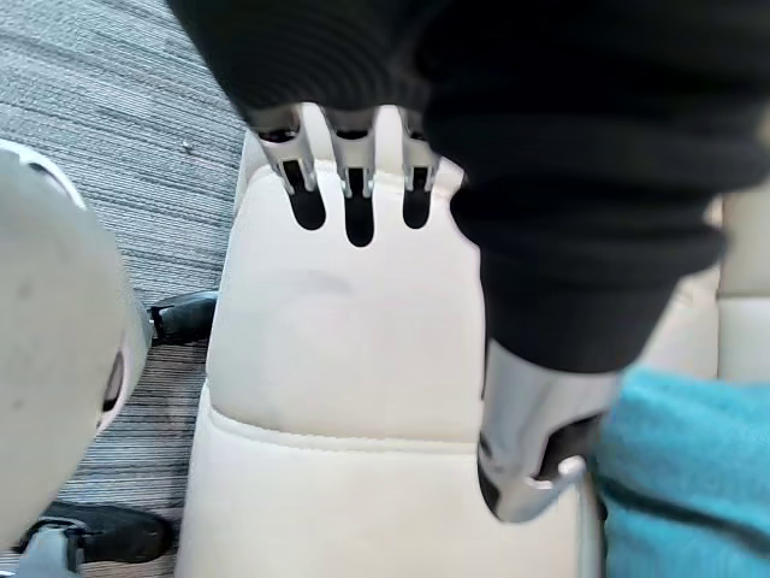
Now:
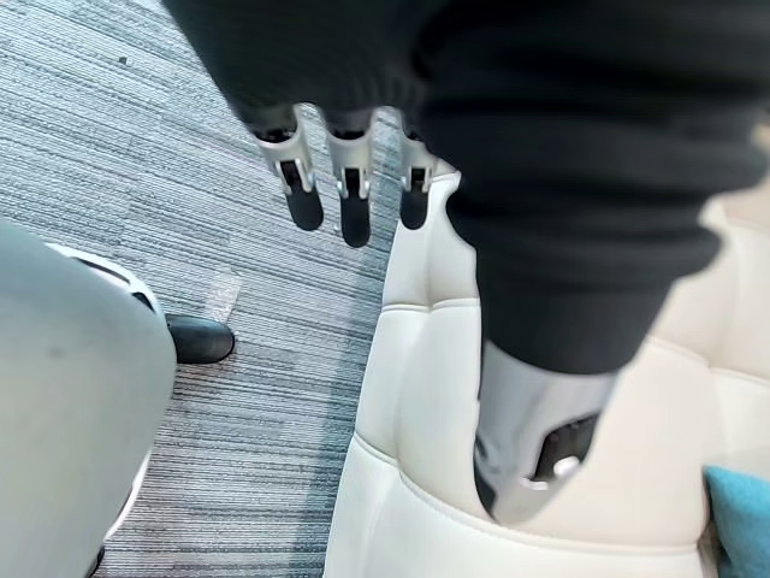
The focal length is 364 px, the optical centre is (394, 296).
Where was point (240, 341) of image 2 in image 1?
hidden
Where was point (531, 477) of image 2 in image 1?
on the gripper
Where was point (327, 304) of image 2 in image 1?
[182, 234]
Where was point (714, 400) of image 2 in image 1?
hidden
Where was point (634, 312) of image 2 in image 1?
on the gripper
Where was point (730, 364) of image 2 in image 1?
hidden
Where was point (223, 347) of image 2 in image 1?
hidden
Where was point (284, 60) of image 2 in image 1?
on the gripper
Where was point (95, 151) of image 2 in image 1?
out of view
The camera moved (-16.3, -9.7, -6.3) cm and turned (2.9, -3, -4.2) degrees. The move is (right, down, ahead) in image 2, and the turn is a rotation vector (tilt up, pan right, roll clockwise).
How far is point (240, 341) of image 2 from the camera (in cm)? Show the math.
Same point in image 1: hidden, so can't triangulate
Depth ≈ 56.9 cm
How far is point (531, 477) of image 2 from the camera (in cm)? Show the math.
Same point in image 1: it moves with the camera, so can't triangulate
Depth ≈ 7.9 cm
